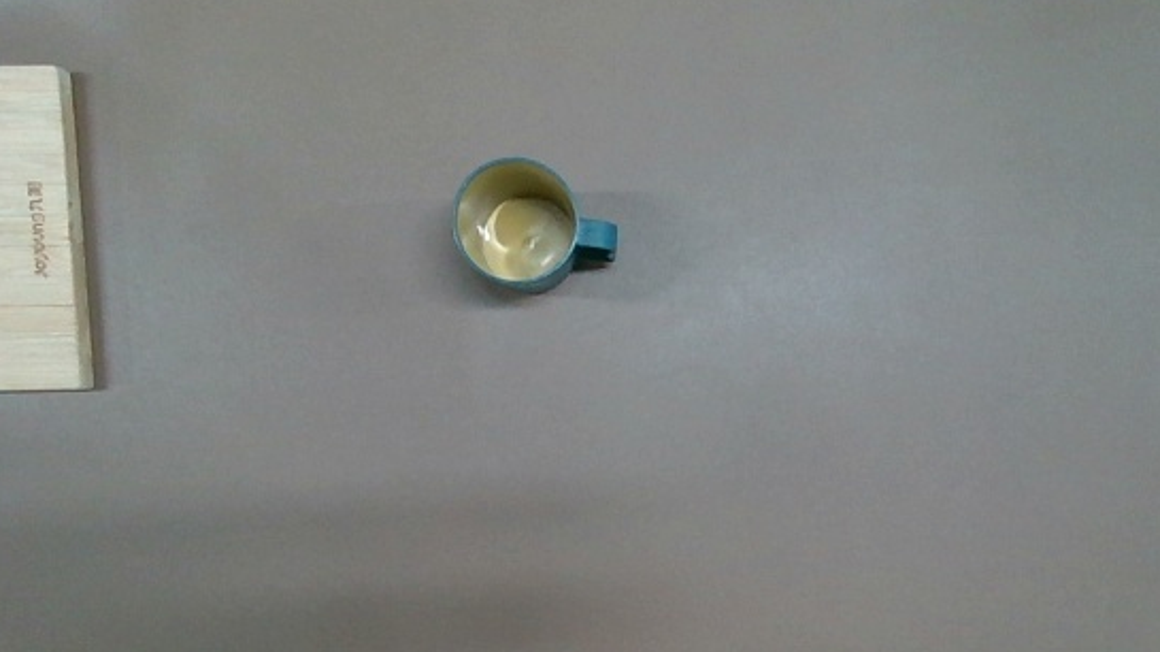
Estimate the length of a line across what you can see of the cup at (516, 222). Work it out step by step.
Real span ≈ 9.4 cm
Edges: (467, 179), (569, 269)
Span in the image = √((569 − 467)² + (269 − 179)²) = 136 px
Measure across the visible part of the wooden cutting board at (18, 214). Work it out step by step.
Real span ≈ 23.8 cm
Edges: (18, 67), (18, 388)
Span in the image = 388 − 67 = 321 px
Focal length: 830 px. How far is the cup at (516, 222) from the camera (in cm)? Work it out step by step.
Distance = focal length × real span / span in the image = 830 × 9.4 / 136 = 57.4 cm
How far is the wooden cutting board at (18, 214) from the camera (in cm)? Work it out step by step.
Distance = focal length × real span / span in the image = 830 × 23.8 / 321 = 61.5 cm
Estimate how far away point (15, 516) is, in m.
0.65
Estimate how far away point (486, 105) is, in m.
0.62
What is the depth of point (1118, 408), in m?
0.64
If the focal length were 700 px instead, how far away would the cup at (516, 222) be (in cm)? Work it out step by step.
Distance = focal length × real span / span in the image = 700 × 9.4 / 136 = 48.4 cm
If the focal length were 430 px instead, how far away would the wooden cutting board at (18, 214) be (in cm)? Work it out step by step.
Distance = focal length × real span / span in the image = 430 × 23.8 / 321 = 31.9 cm
